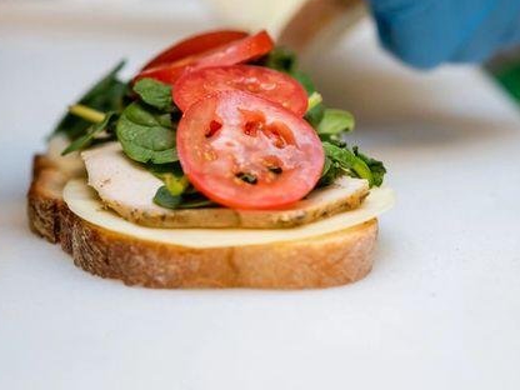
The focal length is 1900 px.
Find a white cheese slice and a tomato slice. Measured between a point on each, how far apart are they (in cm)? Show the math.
White cheese slice: at (218, 236), depth ≈ 71.8 cm
Tomato slice: at (248, 151), depth ≈ 72.8 cm
Gap across the image ≈ 3.4 cm
Depth gap = 72.8 − 71.8 = 1.0 cm
Straight-line distance = √(gap across the image² + depth gap²) = √(3.4² + 1.0²) = 3.5 cm
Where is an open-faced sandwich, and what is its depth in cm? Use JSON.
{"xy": [210, 175], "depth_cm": 71.9}
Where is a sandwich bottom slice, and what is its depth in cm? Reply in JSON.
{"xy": [195, 260], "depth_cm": 72.1}
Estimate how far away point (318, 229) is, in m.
0.725
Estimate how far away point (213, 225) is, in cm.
72.6
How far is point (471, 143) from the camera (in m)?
0.935
